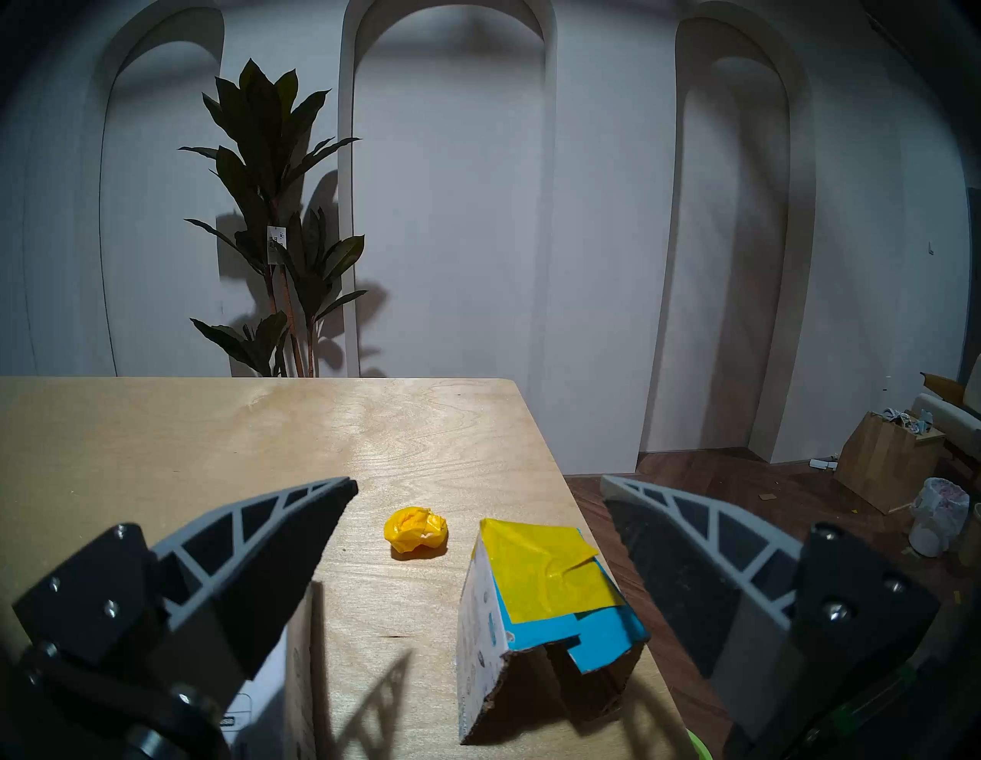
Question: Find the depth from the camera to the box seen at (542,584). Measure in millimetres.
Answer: 118 millimetres.

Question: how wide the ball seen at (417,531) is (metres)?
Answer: 0.025 metres.

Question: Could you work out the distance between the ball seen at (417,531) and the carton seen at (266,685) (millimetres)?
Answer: 114 millimetres.

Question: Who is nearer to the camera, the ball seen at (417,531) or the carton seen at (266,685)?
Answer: The carton.

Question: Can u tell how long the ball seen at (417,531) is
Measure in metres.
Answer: 0.035 metres.

